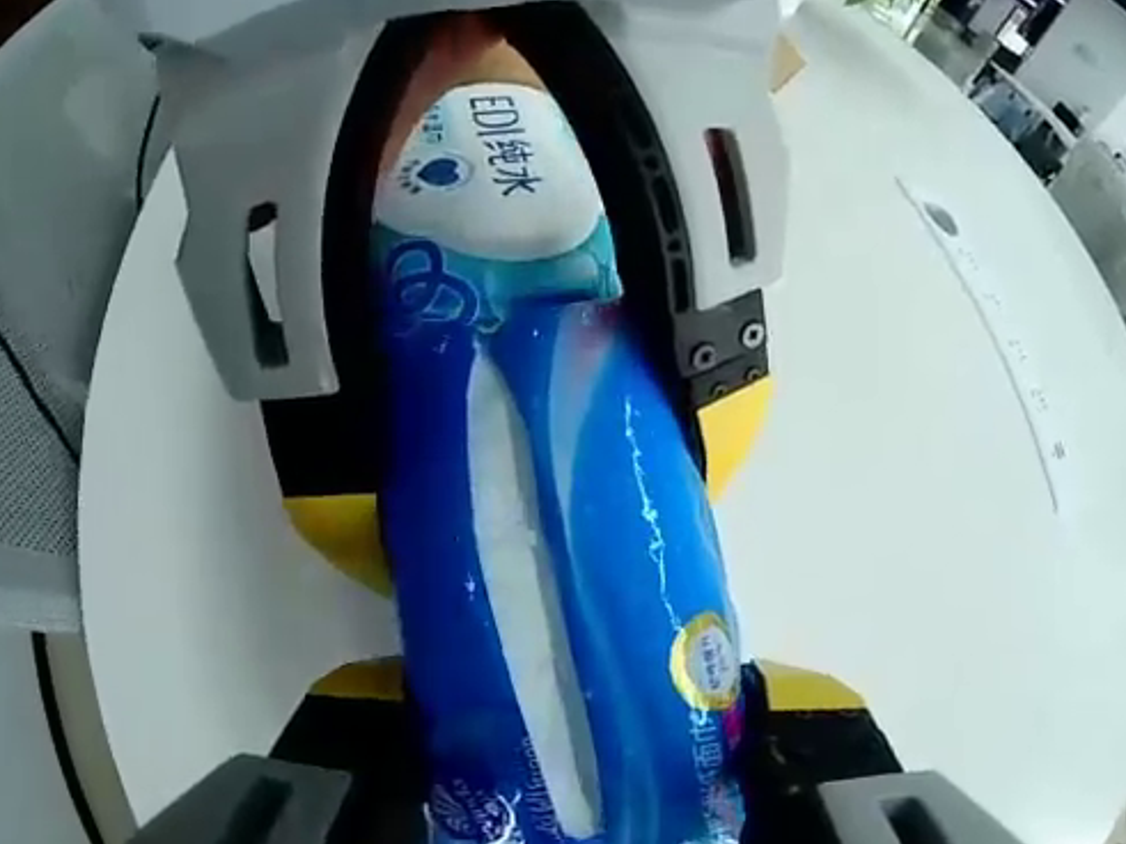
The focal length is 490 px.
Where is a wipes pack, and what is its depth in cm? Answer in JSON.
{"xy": [549, 526], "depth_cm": 8.5}
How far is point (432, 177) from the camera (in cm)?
12.9
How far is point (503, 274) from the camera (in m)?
0.125
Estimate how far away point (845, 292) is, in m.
0.232
